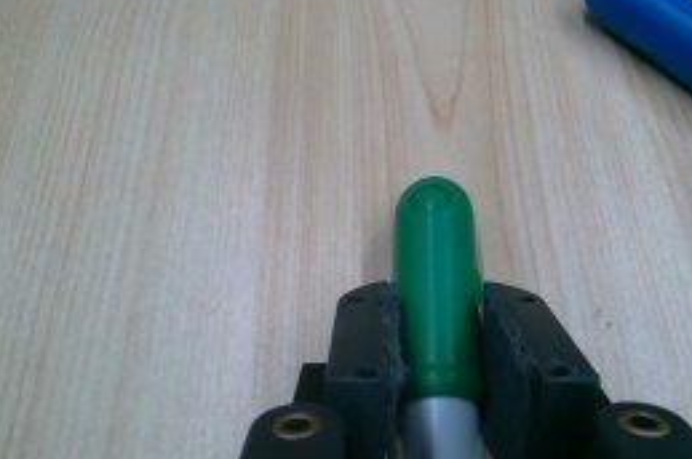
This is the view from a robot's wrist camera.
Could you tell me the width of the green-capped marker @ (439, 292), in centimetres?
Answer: 1.4 centimetres
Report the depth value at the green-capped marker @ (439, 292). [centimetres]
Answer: 9.3 centimetres
